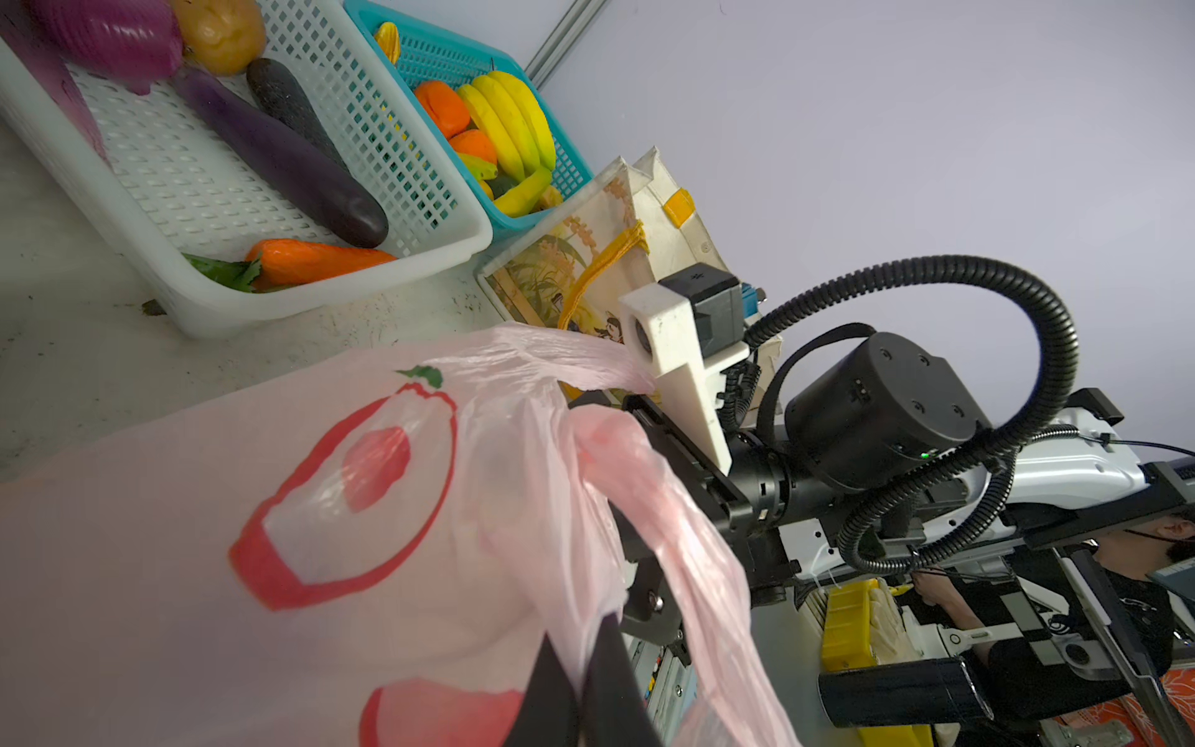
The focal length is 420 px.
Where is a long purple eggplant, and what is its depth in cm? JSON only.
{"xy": [288, 162], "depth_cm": 34.4}
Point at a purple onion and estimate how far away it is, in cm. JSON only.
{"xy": [122, 37], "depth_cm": 27.6}
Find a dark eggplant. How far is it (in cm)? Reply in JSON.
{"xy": [276, 89], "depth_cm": 37.1}
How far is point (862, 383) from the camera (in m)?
0.193
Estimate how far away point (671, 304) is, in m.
0.168
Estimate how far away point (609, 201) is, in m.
0.415
